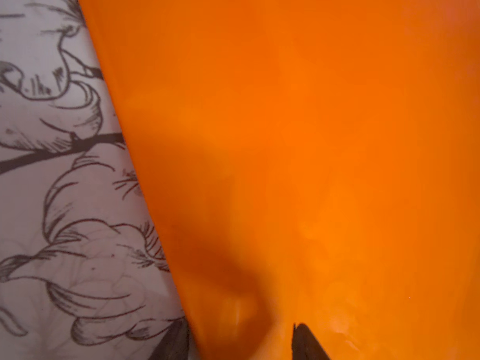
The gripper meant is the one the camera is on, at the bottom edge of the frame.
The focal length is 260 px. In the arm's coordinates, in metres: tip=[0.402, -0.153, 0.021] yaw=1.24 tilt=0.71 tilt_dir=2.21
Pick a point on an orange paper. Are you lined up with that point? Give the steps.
Orange paper: at (314, 106)
Spot straight below the gripper: (227, 332)
Offset right in the picture: about 0.041 m
Offset up in the picture: about 0.089 m
Picture right, in the arm's axes = (cos(yaw), sin(yaw)) = (cos(1.24), sin(1.24)) = (0.325, 0.946)
Picture up, in the arm's axes = (-sin(yaw), cos(yaw)) = (-0.946, 0.325)
Move = offset right * picture right + offset up * picture up = 0.041 * (0.325, 0.946) + 0.089 * (-0.946, 0.325) = (-0.071, 0.068) m
New position = tip + move = (0.402, -0.153) + (-0.071, 0.068) = (0.331, -0.085) m
Distance to move = sqrt((-0.071)^2 + 0.068^2) = 0.098 m
Lined up (within 0.02 m)? 0.098 >= 0.02, so no
